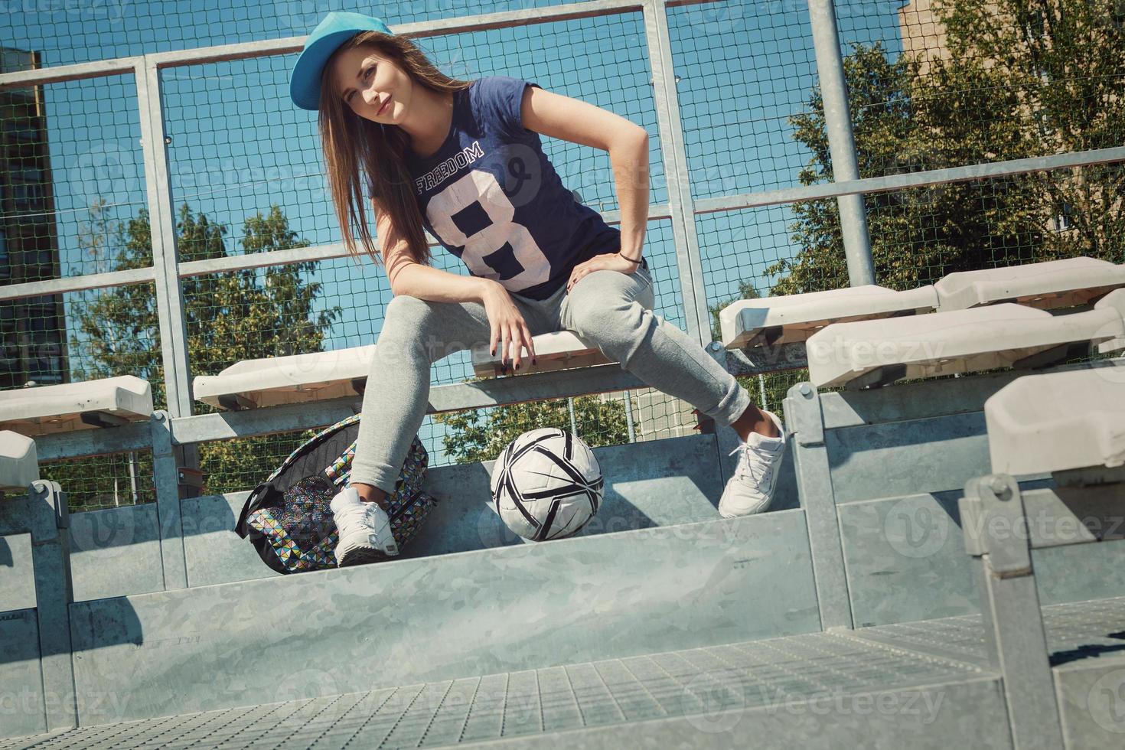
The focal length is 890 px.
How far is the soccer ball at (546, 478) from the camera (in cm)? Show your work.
Edge pixels: (546, 427), (546, 540)
True size ≈ 29.4 cm
Size in the image = 540 − 427 = 113 px
Distance from the camera = focal length × true size ÷ size in the image = 890 × 29.4 ÷ 113 = 231.6 cm
